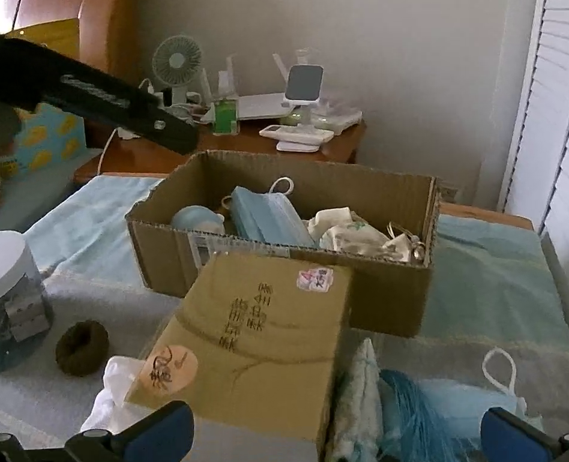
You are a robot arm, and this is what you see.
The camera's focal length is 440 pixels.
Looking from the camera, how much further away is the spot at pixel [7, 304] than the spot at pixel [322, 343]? 7.2 centimetres
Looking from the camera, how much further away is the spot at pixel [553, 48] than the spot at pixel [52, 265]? 20.8 centimetres
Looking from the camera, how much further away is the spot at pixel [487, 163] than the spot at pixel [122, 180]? 36.3 centimetres
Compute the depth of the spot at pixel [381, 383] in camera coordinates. 23.6 centimetres
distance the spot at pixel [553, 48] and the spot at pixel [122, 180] 70.2 centimetres
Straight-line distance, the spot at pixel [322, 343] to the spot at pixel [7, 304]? 24.2 centimetres
